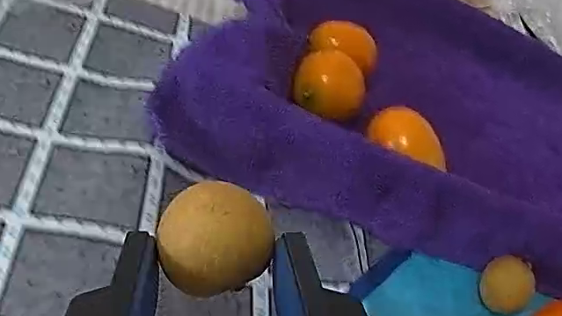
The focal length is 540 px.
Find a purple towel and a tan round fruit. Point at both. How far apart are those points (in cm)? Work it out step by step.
Purple towel: pixel (522, 121), depth ≈ 31.6 cm
Tan round fruit: pixel (215, 239), depth ≈ 11.2 cm
Gap in the image plane ≈ 20.4 cm
Depth gap = 31.6 - 11.2 = 20.4 cm
Total distance = √(gap in the image plane² + depth gap²) = √(20.4² + 20.4²) = 28.8 cm
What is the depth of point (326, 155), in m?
0.190
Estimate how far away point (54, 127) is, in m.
0.197
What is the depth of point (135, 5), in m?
0.266
